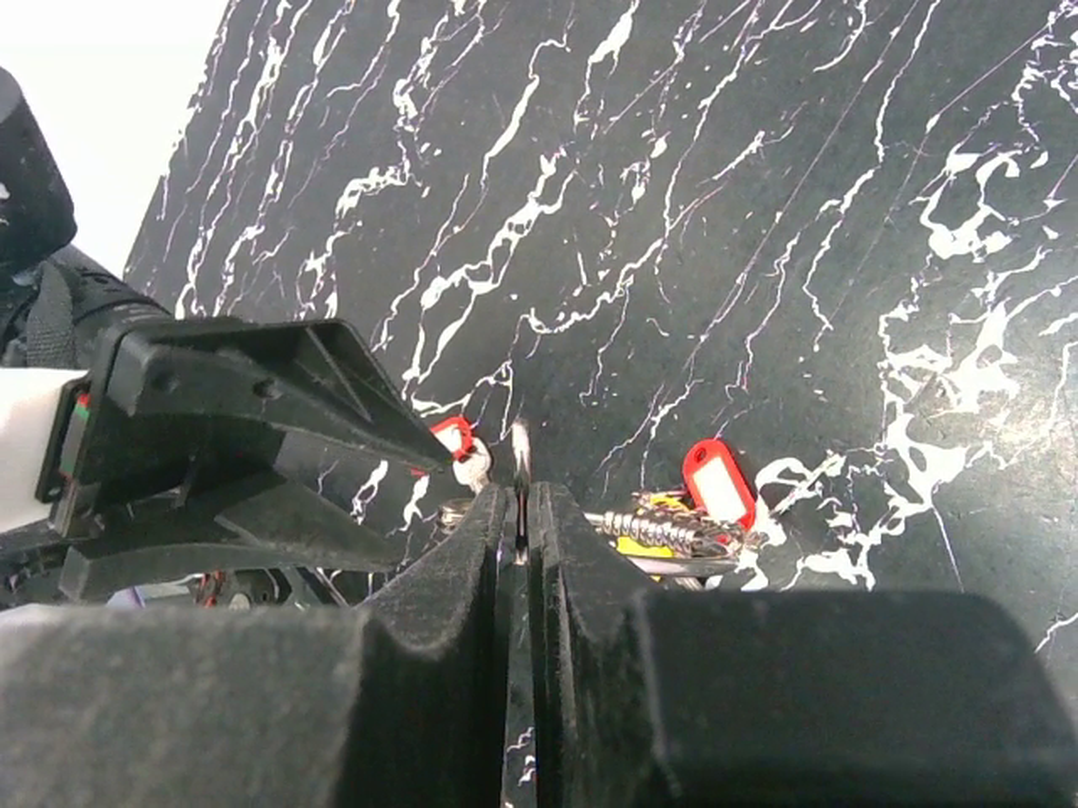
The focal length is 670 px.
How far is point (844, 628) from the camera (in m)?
0.033
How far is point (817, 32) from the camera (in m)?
0.276
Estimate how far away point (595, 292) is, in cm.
32.2
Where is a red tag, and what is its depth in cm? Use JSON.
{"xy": [716, 483], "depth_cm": 27.7}
